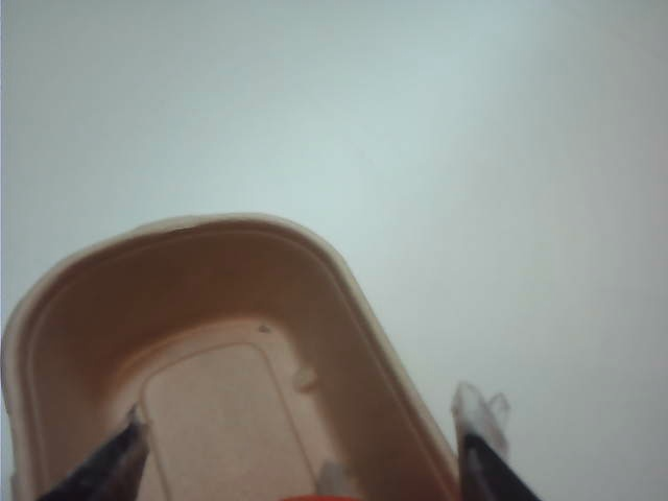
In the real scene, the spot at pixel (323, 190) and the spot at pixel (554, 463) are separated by 170 mm, point to point.
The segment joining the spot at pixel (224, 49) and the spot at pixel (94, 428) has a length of 248 mm.
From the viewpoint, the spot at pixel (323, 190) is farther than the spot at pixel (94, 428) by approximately 99 mm.
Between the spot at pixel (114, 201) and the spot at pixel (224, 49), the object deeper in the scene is the spot at pixel (224, 49).
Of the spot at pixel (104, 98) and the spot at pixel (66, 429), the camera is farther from the spot at pixel (104, 98).
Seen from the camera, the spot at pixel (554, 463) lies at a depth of 198 mm.
